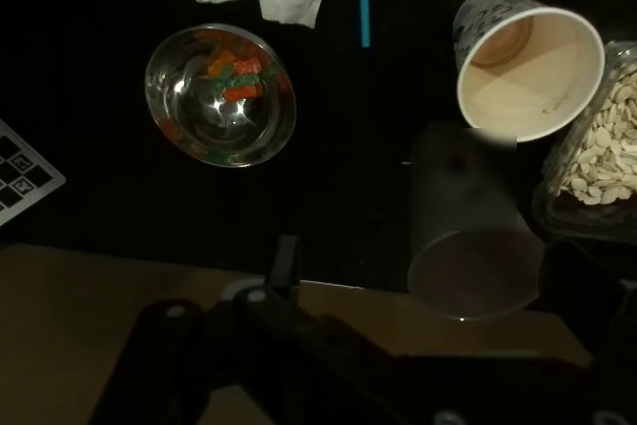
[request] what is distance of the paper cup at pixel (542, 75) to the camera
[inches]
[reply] Around 14 inches.
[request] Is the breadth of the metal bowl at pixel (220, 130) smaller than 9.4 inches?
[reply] Yes.
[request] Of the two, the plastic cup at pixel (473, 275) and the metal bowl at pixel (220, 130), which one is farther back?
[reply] The metal bowl.
